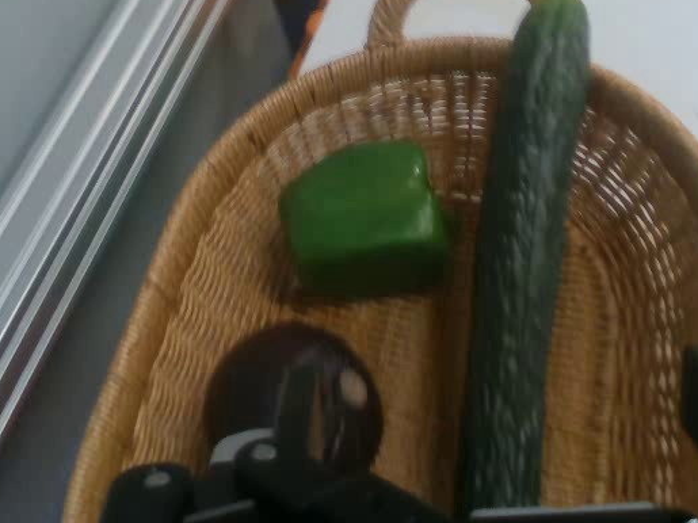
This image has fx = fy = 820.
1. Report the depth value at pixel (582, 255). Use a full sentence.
Pixel (582, 255) has a depth from the camera of 42.8cm.
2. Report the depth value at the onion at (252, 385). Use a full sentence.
The onion at (252, 385) has a depth from the camera of 35.4cm.
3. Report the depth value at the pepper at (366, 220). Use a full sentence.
The pepper at (366, 220) has a depth from the camera of 39.4cm.
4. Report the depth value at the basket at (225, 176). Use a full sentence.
The basket at (225, 176) has a depth from the camera of 42.3cm.
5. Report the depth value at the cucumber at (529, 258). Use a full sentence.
The cucumber at (529, 258) has a depth from the camera of 35.3cm.
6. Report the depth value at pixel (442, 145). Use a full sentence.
Pixel (442, 145) has a depth from the camera of 46.6cm.
